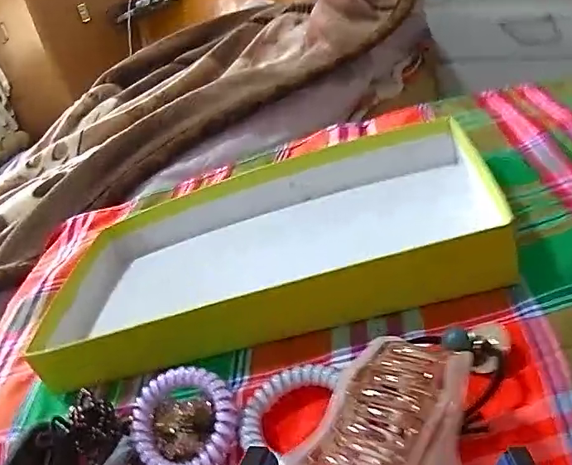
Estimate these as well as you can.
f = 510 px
- distance camera to the spot at (x=18, y=122): 2.401 m
- farther one between the spot at (x=542, y=456) and the spot at (x=563, y=8): The spot at (x=563, y=8)
- depth at the spot at (x=429, y=40): 0.989 m
- depth at the spot at (x=343, y=145): 0.350 m
- the spot at (x=27, y=368) distance from lens: 0.322 m
